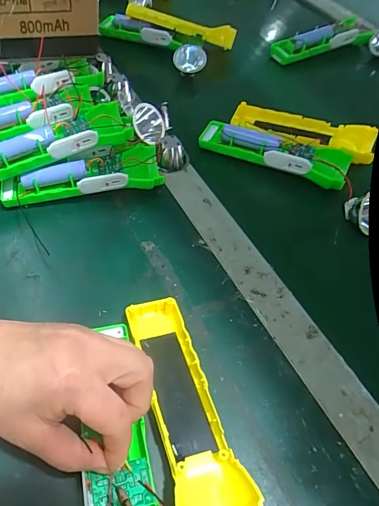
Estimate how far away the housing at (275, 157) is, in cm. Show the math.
Edge pixels: (202, 130), (347, 174)
Physical size ≈ 17.0 cm
Size in the image = √((347 - 202)² + (174 - 130)²) = 152 px
Focal length ≈ 380 px
Distance from the camera = focal length · physical size / size in the image = 380 · 17.0 / 152 = 42.5 cm
